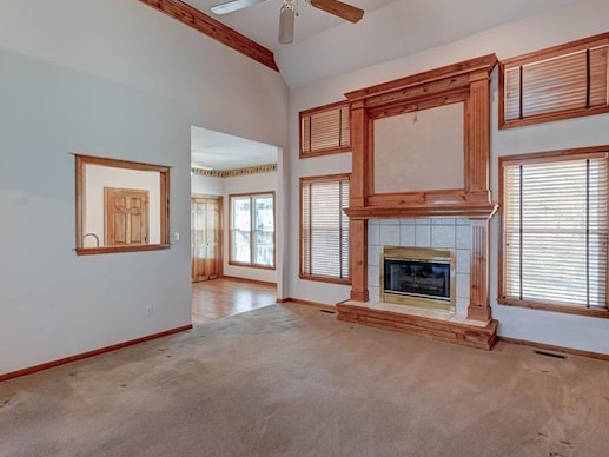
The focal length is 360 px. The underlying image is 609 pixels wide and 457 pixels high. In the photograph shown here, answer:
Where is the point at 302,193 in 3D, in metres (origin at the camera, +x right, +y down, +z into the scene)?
(-0.05, -0.61, 6.21)

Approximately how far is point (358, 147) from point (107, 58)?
3.35 meters

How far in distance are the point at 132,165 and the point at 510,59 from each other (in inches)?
181

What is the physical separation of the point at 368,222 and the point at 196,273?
516 centimetres

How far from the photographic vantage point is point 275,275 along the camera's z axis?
27.5 feet

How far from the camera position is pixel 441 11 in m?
4.44

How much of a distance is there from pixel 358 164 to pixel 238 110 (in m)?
1.97

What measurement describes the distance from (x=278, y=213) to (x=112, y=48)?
343 centimetres

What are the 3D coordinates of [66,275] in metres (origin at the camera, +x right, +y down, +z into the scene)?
(-2.40, 0.47, 3.51)

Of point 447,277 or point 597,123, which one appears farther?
point 447,277

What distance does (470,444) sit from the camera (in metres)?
2.28

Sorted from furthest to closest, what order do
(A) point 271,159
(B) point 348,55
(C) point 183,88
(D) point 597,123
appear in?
(A) point 271,159 > (B) point 348,55 > (C) point 183,88 > (D) point 597,123

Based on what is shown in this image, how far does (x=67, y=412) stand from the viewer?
2567 mm

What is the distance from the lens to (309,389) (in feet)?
9.90

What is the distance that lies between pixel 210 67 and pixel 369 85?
7.69 feet

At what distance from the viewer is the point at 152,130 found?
424 centimetres

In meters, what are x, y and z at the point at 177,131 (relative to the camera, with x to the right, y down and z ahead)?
(-1.63, -1.24, 4.51)

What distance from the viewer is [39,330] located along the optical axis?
3309 mm

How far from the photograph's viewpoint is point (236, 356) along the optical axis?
3743 mm

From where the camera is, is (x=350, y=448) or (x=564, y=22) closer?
(x=350, y=448)

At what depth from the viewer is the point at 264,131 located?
229 inches

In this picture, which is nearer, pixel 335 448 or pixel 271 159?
pixel 335 448

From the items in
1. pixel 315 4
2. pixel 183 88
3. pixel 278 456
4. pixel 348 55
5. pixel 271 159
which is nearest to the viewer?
pixel 278 456
